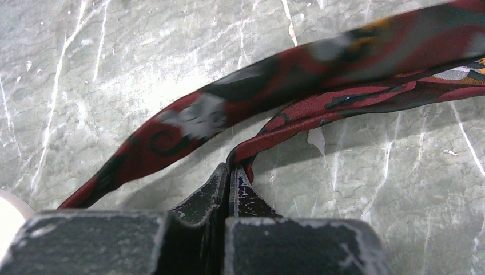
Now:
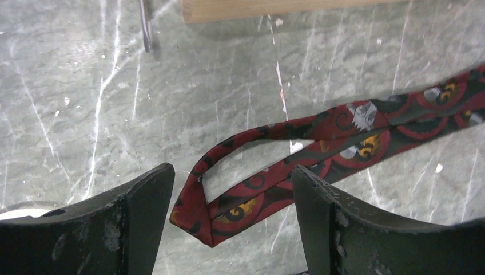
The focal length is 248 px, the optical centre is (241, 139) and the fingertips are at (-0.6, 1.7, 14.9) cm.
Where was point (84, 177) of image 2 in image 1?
[36, 153]
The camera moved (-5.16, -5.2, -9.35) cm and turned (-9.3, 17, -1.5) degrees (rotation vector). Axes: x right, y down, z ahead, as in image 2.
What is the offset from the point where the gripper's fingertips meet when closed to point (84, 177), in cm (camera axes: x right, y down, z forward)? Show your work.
Same point in image 1: (36, 153)
Lens distortion: small
Corrected for the turn = (36, 153) rotated by (9.3, -17, 1.5) degrees = (-137, 101)
Disparity in x = -137 − 84 = -221 px
Pixels from centre = -137 − 241 = -378 px
Depth = (focal length × move right − pixels from centre × move ahead) / disparity = (248 × (-5.16) − (-378) × (-9.35)) / (-221) = (-1279.68 − 3534.3) / (-221) = -4813.98 / (-221) = 21.8 cm
Right of the camera ≈ -14.0 cm
Down from the camera ≈ 3.4 cm
Offset = (right, down, depth) − fingertips = (-14.0, 3.4, 21.8) − (-0.6, 1.7, 14.9) = (-13.4, 1.7, 6.9) cm
Between the fingers? no
